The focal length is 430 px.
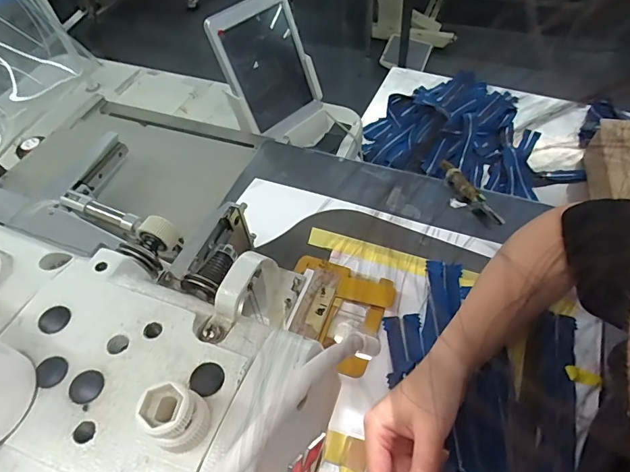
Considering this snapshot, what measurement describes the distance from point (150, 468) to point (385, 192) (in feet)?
1.473

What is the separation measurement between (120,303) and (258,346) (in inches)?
2.48

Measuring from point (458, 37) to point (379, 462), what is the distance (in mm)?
2321

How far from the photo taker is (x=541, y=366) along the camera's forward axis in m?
0.426

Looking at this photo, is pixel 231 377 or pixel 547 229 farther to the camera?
pixel 547 229

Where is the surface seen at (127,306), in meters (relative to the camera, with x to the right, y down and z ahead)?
(-0.079, 0.030, 0.187)

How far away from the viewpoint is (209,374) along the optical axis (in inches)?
6.55

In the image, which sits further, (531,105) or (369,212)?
(531,105)

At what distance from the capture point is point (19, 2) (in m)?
0.787

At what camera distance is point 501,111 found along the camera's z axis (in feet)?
3.240

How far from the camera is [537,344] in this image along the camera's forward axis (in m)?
0.433

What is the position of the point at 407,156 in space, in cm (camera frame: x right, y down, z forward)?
(19.9, -17.0, 92.1)

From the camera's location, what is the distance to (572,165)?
0.918 metres

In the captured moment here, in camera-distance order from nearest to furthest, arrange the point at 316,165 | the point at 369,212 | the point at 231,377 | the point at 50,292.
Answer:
the point at 231,377 < the point at 50,292 < the point at 369,212 < the point at 316,165

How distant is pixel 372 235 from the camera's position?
516 millimetres

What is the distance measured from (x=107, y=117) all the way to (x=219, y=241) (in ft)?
1.370

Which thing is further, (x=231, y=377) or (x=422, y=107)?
(x=422, y=107)

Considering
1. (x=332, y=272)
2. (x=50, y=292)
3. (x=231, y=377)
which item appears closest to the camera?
(x=231, y=377)

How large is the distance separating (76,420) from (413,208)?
0.441 meters

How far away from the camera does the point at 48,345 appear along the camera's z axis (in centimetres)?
17.8

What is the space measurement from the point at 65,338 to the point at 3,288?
44mm

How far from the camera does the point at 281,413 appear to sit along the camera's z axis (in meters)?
0.148

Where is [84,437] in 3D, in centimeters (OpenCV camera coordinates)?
(-8.0, 7.1, 15.6)
